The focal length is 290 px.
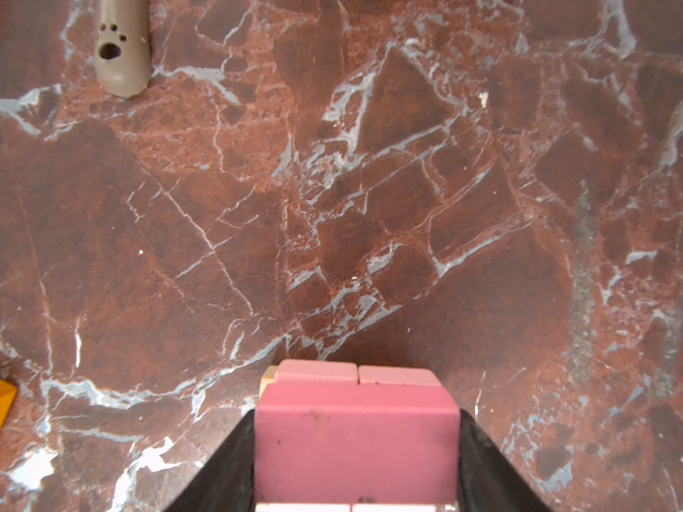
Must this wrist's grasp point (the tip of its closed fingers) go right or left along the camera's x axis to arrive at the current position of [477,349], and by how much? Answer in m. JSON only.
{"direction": "right", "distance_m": 0.059}

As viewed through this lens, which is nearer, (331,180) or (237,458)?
(237,458)

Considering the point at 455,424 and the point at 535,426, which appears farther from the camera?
the point at 535,426

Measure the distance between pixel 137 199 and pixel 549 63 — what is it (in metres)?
0.195

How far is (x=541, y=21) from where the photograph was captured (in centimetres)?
12.9

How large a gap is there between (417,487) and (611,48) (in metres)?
0.190

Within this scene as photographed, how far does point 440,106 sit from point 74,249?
174 millimetres

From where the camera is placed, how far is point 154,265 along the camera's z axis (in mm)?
131

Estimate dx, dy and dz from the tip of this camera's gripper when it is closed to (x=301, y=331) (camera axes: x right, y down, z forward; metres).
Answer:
(-0.021, -0.019, 0.036)

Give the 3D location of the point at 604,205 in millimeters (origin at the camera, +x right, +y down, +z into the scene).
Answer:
(122, -22, 128)

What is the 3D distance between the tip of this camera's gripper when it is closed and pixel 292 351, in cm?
4.5

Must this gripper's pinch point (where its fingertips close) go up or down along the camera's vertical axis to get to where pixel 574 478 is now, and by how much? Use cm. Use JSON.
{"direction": "down", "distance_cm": 4.5}

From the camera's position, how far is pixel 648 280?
12.8 centimetres

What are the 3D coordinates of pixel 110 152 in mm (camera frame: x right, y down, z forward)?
(-102, -43, 132)

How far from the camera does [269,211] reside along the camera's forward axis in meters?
0.131

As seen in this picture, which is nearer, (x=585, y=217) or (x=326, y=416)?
(x=326, y=416)

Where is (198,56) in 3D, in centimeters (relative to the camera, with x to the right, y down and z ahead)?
(-6.3, -8.3, 13.2)

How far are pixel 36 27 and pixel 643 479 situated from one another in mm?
333

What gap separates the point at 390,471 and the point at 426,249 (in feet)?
0.264

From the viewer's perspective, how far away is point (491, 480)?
0.065m

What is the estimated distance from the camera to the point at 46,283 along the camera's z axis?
0.132 m

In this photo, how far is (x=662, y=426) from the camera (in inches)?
4.99

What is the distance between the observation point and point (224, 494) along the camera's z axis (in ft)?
0.225

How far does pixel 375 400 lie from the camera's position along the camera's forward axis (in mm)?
91

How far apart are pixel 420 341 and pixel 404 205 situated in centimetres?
5.8
